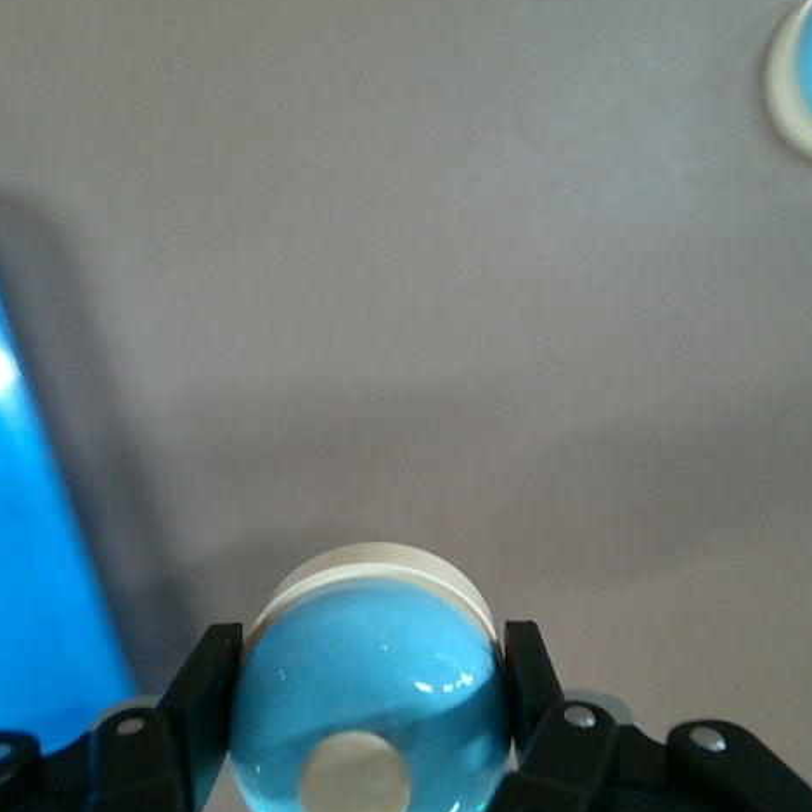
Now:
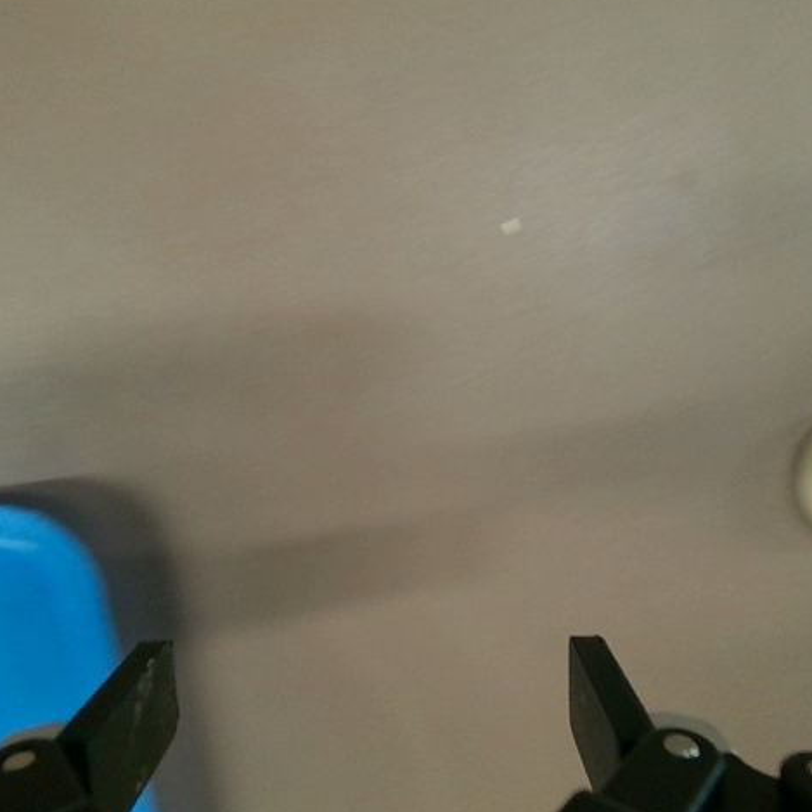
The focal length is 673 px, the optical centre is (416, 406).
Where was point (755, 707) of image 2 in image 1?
[754, 388]
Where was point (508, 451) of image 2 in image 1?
[414, 95]
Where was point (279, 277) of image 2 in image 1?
out of view
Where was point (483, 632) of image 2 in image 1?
[417, 319]
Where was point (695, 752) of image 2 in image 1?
on the gripper
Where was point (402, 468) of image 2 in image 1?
[299, 129]
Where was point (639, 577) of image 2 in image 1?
[589, 234]
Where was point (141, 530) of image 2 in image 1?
[33, 235]
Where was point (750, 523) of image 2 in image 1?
[714, 155]
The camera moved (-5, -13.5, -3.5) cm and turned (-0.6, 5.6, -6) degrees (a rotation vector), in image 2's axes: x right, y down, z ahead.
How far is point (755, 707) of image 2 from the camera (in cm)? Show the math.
Match in image 1: (754, 388)
Lens distortion: small
Corrected for the turn = (754, 388) rotated by (0.6, -5.6, 6) degrees = (676, 412)
Disparity in y = 412 - 707 = -295 px
Pixels from centre = 412 - 406 = 6 px
Depth = (focal length * move down - pixels from centre * move ahead) / disparity = (673 * (-13.5) - 6 * (-3.5)) / (-295) = (-9085.5 - (-21)) / (-295) = -9064.5 / (-295) = 30.7 cm
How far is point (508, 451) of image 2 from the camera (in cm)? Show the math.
Match in image 1: (414, 95)
Lens distortion: small
Corrected for the turn = (414, 95) rotated by (0.6, -5.6, 6) degrees = (381, 84)
Disparity in y = 84 - 451 = -367 px
Pixels from centre = 84 - 406 = -322 px
Depth = (focal length * move down - pixels from centre * move ahead) / disparity = (673 * (-13.5) - (-322) * (-3.5)) / (-367) = (-9085.5 - 1127) / (-367) = -10212.5 / (-367) = 27.8 cm
